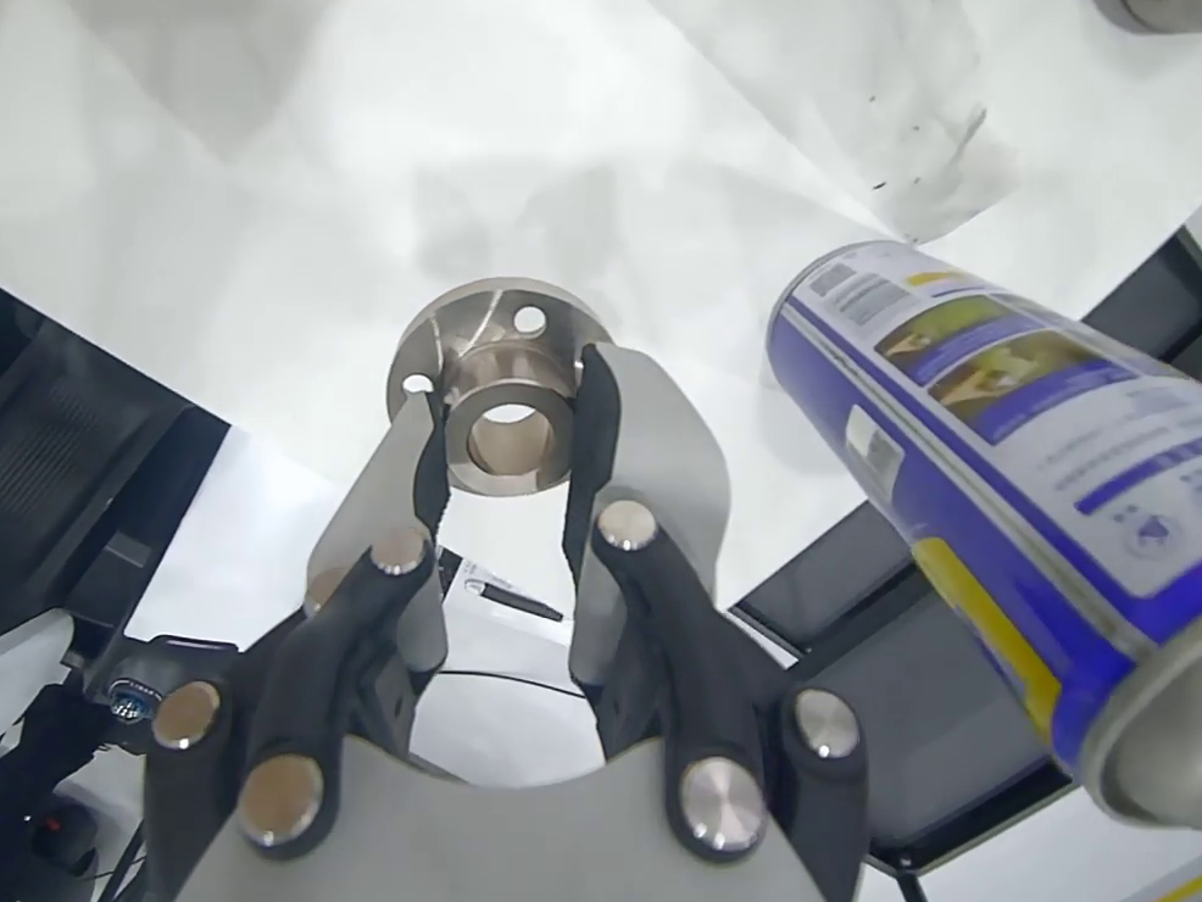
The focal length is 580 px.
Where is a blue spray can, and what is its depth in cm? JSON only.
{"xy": [1007, 477], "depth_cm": 10.4}
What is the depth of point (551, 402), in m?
0.12
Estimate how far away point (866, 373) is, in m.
0.15
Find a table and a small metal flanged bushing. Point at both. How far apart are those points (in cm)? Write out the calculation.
Table: at (619, 21), depth ≈ 17.2 cm
Small metal flanged bushing: at (484, 335), depth ≈ 12.5 cm
Offset in the image plane ≈ 10.8 cm
Depth offset = 17.2 − 12.5 = 4.7 cm
Straight-line distance = √(offset in the image plane² + depth offset²) = √(10.8² + 4.7²) = 11.8 cm
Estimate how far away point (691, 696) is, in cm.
6.6
